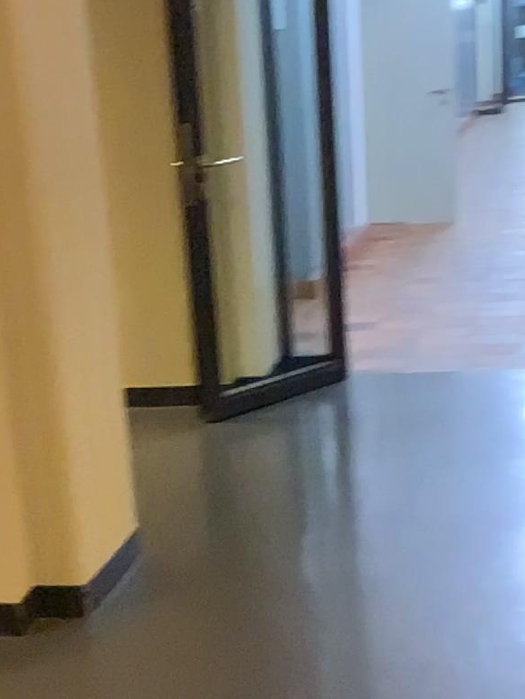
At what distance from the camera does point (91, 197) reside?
3.91 m

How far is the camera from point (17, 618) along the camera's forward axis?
151 inches

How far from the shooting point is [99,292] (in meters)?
3.97

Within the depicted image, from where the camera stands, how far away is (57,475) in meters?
3.81

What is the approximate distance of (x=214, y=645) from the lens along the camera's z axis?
3.61 metres
